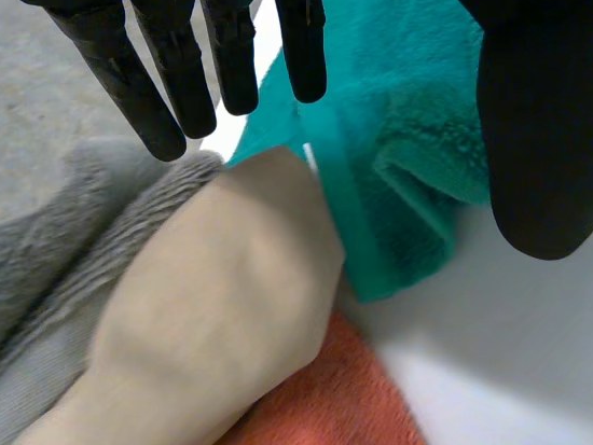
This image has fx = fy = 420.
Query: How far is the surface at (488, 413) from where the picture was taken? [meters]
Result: It's about 0.122 meters away.
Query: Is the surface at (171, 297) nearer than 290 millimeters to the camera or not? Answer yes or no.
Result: Yes.
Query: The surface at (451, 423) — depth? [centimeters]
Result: Roughly 12.7 centimeters from the viewpoint.
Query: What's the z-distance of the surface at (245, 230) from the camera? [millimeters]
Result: It's 123 millimeters away.
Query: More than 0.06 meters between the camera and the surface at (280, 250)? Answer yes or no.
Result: Yes.
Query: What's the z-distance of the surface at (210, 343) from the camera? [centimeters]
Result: I'd say 11.5 centimeters.
